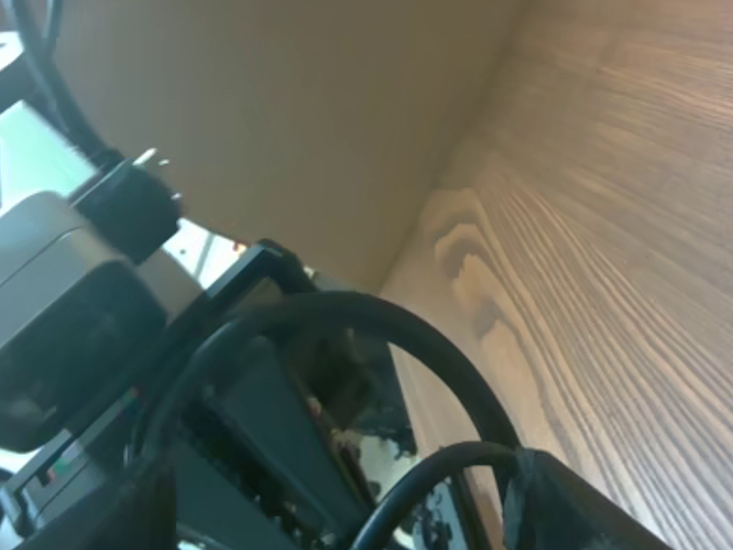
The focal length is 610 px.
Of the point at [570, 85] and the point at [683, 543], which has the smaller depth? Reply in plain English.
The point at [683, 543] is nearer the lens.
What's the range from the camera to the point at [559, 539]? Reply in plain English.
Looks like 7.7 cm.
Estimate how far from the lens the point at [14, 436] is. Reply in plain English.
11.7 cm from the camera.
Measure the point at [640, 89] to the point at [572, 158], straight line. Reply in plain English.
approx 8.5 cm
